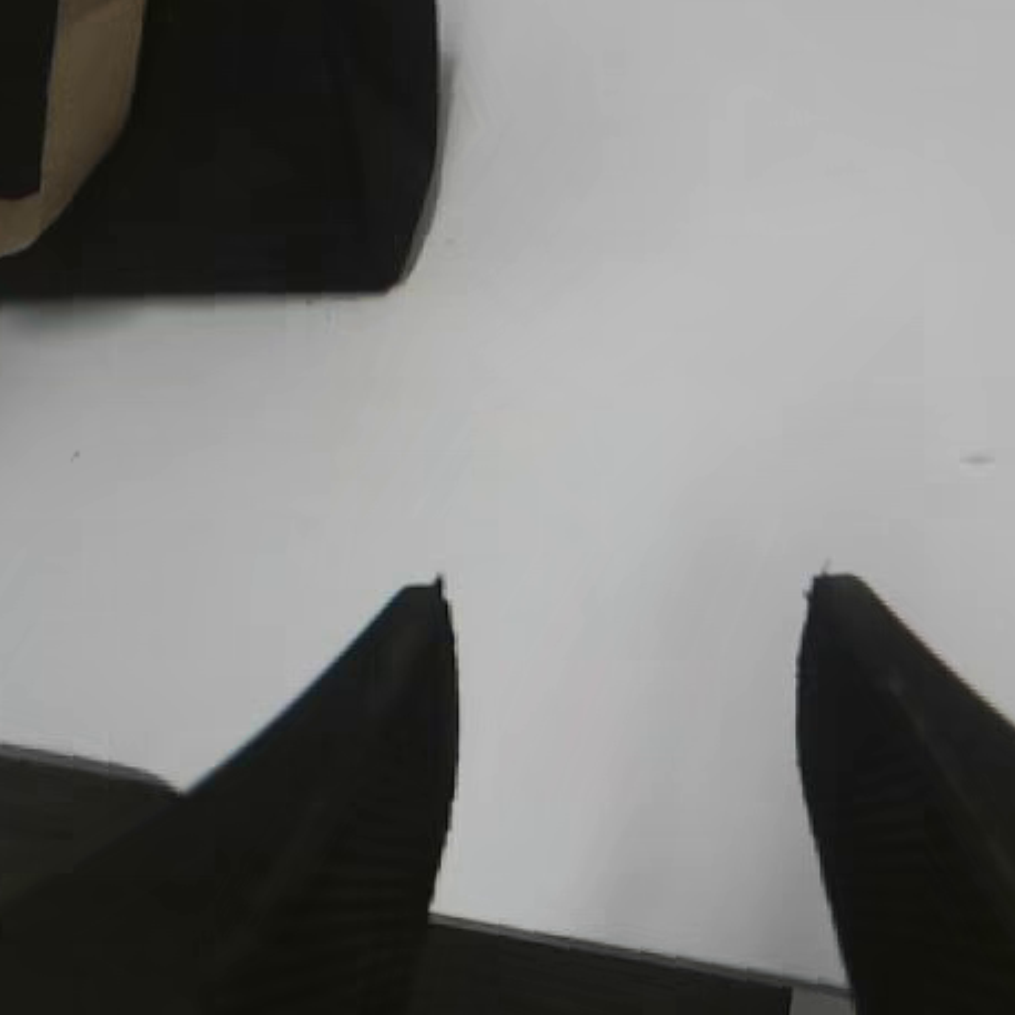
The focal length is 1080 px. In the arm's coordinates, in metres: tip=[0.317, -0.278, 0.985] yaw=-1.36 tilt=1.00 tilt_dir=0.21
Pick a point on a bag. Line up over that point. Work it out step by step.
Bag: pixel (222, 131)
Going straight down, the gripper lands at: (620, 957)
Gap right in the picture: about -0.129 m
Gap up in the picture: about 0.240 m
Picture right, in the arm's axes = (cos(yaw), sin(yaw)) = (cos(-1.36), sin(-1.36)) = (0.209, -0.978)
Picture up, in the arm's axes = (-sin(yaw), cos(yaw)) = (0.978, 0.209)
Move = gap right * picture right + gap up * picture up = -0.129 * (0.209, -0.978) + 0.240 * (0.978, 0.209) = (0.208, 0.176) m
New position = tip + move = (0.317, -0.278) + (0.208, 0.176) = (0.525, -0.102) m
Length of the move = sqrt(0.208^2 + 0.176^2) = 0.272 m
Lined up to begin with (within 0.02 m)? 0.272 >= 0.02, so no
